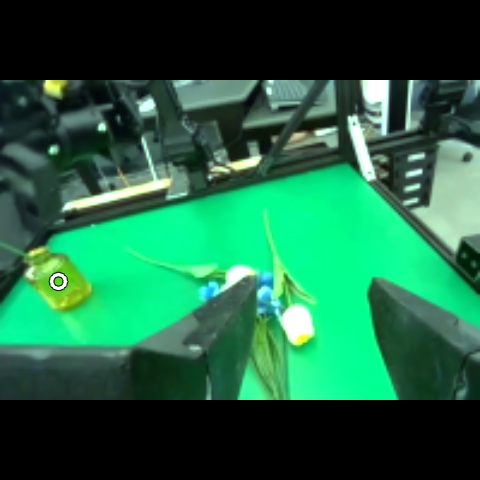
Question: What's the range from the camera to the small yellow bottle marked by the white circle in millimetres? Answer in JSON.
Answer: {"answer_mm": 472}

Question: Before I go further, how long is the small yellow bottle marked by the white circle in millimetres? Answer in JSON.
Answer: {"answer_mm": 108}

